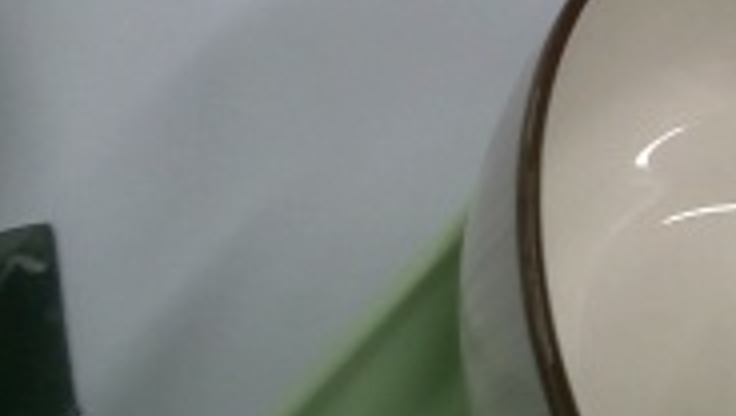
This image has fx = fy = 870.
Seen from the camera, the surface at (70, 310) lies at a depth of 13.7 cm.
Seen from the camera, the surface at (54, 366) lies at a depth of 9.2 cm.
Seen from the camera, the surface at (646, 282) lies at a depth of 15.1 cm.
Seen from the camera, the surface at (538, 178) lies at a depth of 8.6 cm.
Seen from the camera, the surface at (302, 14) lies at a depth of 16.3 cm.
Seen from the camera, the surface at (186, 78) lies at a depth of 15.4 cm.
